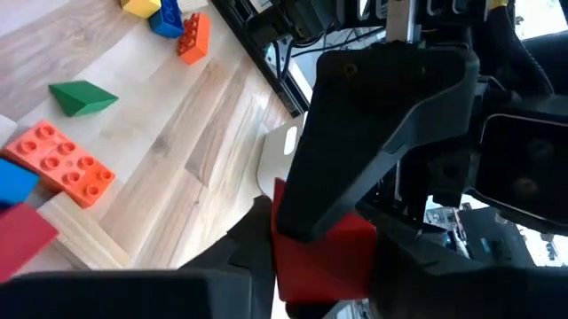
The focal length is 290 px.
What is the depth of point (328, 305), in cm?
8.9
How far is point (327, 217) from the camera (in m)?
0.075
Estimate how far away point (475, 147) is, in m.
0.138
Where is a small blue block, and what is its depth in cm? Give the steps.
Pixel: (166, 25)
Endpoints: (149, 19), (180, 19)
Apparent span = 180 - 149 = 31 px
Actual span ≈ 3.5 cm
Distance = focal length × actual span / apparent span = 290 × 3.5 / 31 = 32.7 cm
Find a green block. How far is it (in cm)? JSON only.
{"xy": [83, 98], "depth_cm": 22.7}
